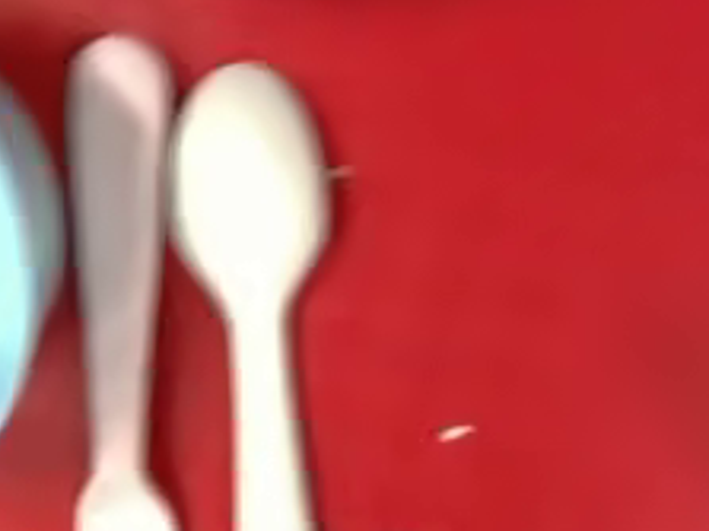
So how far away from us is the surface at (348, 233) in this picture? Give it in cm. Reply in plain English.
In this image, the depth of the surface at (348, 233) is roughly 23.0 cm.

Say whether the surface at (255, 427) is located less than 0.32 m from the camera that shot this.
yes

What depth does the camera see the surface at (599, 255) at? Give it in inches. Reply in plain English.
In this image, the depth of the surface at (599, 255) is roughly 8.9 in.

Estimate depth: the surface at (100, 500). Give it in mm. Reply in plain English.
The estimated depth of the surface at (100, 500) from the camera is 251 mm.

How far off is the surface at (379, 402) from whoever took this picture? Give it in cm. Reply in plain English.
From the viewpoint of this photo, the surface at (379, 402) is 24.0 cm away.

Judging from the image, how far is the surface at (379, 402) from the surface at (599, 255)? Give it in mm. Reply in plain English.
The surface at (379, 402) and the surface at (599, 255) are 57 mm apart.

